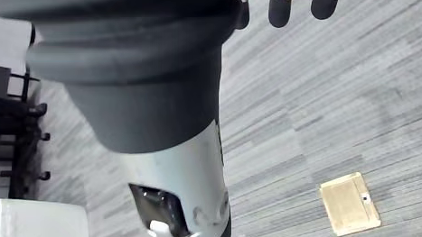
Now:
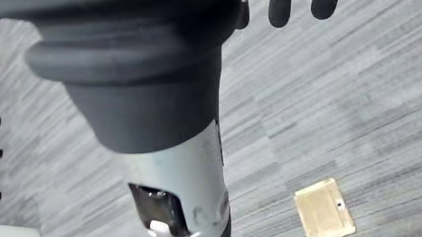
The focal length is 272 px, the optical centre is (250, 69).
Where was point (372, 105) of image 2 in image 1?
[402, 101]
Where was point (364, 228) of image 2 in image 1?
[390, 222]
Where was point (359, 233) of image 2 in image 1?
[384, 227]
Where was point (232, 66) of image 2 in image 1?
[260, 58]
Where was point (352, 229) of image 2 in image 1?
[378, 222]
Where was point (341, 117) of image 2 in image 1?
[368, 112]
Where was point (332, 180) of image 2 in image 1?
[358, 174]
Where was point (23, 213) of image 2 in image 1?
[70, 191]
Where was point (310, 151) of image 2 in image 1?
[336, 145]
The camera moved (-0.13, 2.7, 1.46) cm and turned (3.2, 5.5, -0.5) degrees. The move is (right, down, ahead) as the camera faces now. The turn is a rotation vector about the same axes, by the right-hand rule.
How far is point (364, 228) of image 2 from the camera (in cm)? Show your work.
Match in image 1: (390, 222)
Lens distortion: small
Without the rotation = (390, 222) rotated by (-3.2, -5.5, 0.5) degrees = (361, 236)
Shift in y = 236 − 228 = 8 px, too small to triangulate
Estimated depth ≈ 57.8 cm
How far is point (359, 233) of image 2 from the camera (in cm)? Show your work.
Match in image 1: (384, 227)
Lens distortion: small
Without the rotation = (384, 227) rotated by (-3.2, -5.5, 0.5) degrees = (355, 242)
Shift in y = 242 − 233 = 9 px, too small to triangulate
Estimated depth ≈ 58.1 cm
